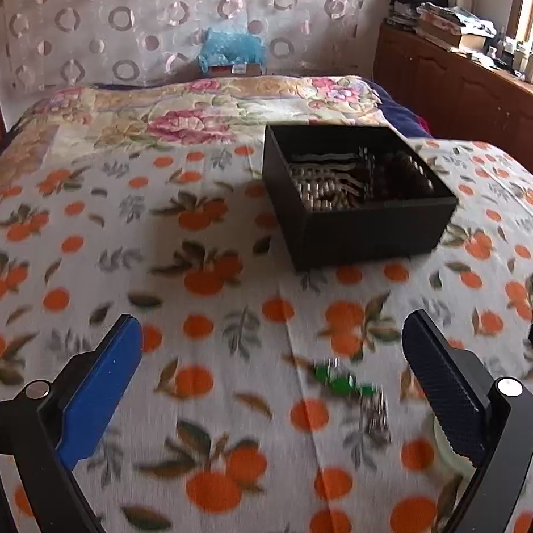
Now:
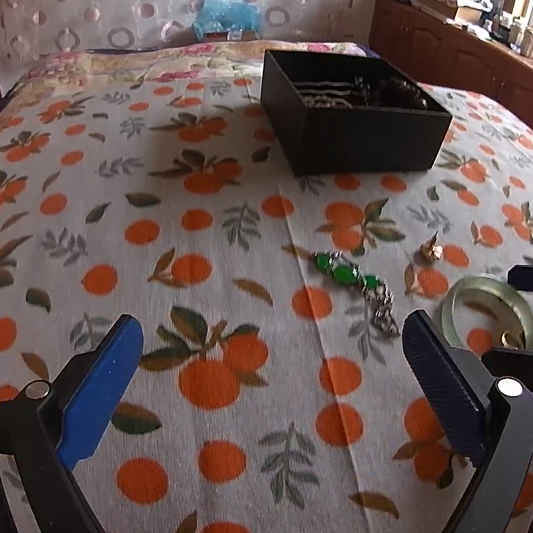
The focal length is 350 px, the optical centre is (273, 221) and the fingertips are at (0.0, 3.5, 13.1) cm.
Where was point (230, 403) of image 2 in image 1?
[232, 508]
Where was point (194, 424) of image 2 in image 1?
[201, 525]
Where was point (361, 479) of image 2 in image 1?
out of view
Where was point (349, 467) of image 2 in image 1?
out of view
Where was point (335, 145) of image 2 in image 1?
[336, 243]
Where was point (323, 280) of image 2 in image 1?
[321, 391]
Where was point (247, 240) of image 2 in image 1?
[248, 350]
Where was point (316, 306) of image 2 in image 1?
[313, 419]
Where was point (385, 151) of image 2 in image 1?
[388, 242]
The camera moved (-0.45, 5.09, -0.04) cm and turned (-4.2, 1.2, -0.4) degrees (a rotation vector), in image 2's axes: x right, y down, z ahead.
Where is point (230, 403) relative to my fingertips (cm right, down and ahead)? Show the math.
Same point in image 1: (232, 508)
Lens distortion: too large to triangulate
Estimated depth ≈ 13.5 cm
Right of the camera ≈ -1.9 cm
Down from the camera ≈ 7.9 cm
Offset = (right, down, depth) - fingertips = (-1.9, 7.9, 13.5) - (0.0, 3.5, 13.1) = (-1.9, 4.4, 0.4) cm
Is that point where the fingertips would close? no
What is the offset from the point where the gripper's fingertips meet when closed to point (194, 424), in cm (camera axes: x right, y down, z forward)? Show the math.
Same point in image 1: (201, 525)
Lens distortion: too large to triangulate
Estimated depth ≈ 12.6 cm
Right of the camera ≈ -3.3 cm
Down from the camera ≈ 8.5 cm
Offset = (right, down, depth) - fingertips = (-3.3, 8.5, 12.6) - (0.0, 3.5, 13.1) = (-3.3, 5.0, -0.5) cm
Is that point where the fingertips would close? no
